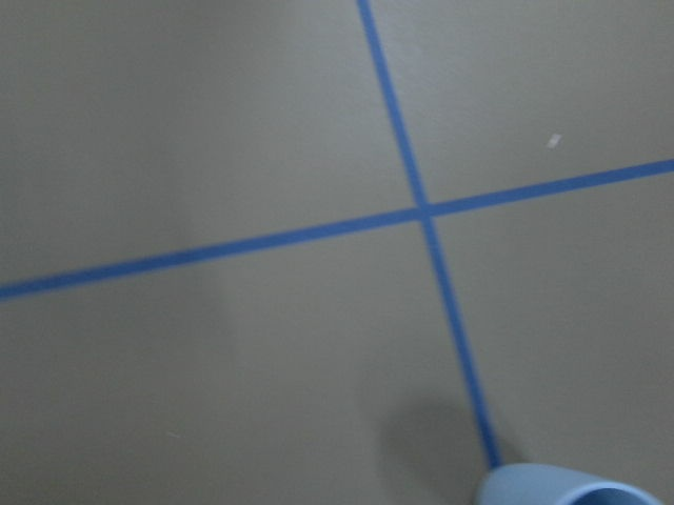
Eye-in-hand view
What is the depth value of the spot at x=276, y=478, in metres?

0.34 m

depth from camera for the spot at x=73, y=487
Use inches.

13 in

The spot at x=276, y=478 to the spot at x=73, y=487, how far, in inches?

5 in

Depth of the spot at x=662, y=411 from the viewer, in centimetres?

36 cm

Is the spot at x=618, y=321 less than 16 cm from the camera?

no

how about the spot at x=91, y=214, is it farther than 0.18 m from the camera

yes

